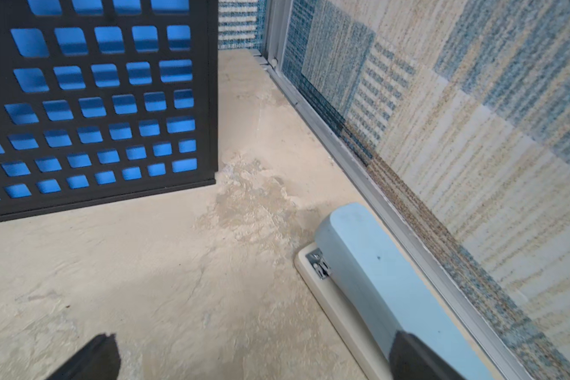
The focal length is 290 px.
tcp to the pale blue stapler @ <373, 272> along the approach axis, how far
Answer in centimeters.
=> 7.9 cm.
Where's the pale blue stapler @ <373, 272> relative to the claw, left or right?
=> Right.
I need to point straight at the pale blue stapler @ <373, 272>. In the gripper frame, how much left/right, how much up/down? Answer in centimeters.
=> Right by 7.4 cm / down by 3.8 cm.
